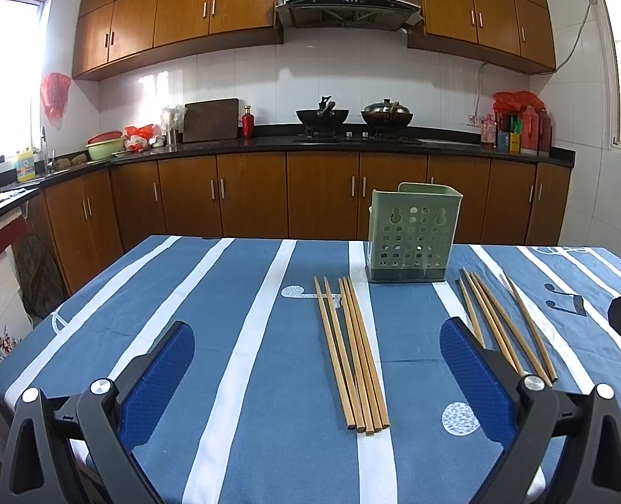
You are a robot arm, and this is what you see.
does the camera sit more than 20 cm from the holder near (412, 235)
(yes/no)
yes
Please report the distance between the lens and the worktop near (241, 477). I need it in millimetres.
Estimated at 171 mm.
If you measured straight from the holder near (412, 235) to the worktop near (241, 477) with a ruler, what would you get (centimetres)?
Best guess: 36.6 cm.
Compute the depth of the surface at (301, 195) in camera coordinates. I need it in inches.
The camera is 60.8 in from the surface at (301, 195).
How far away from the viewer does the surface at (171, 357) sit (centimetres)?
9.3 cm or so.
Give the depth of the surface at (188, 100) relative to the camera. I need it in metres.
It's about 1.845 m away.
